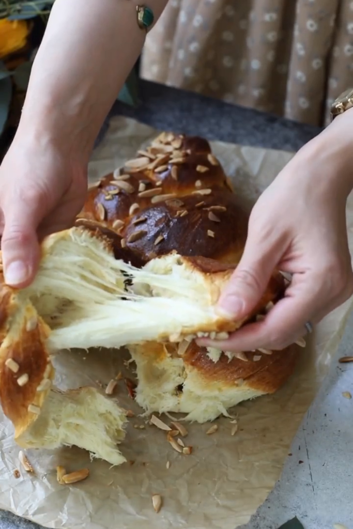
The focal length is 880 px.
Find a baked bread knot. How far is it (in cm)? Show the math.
Position in the image: (194, 229)
Edges: (156, 138), (224, 414)
Size in pixels = √((224 − 156)² + (414 − 138)²) = 284 px
Physical size ≈ 23.1 cm
Distance = focal length × physical size / size in pixels = 880 × 23.1 / 284 = 71.6 cm
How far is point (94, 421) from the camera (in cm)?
62.2
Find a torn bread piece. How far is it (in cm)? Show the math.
Position in the image: (124, 294)
Edges: (22, 290), (264, 305)
Size in pixels = √((264 − 22)² + (305 − 290)²) = 242 px
Physical size ≈ 16.2 cm
Distance = focal length × physical size / size in pixels = 880 × 16.2 / 242 = 58.9 cm
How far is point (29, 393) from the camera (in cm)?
57.5
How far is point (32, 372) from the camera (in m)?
0.573
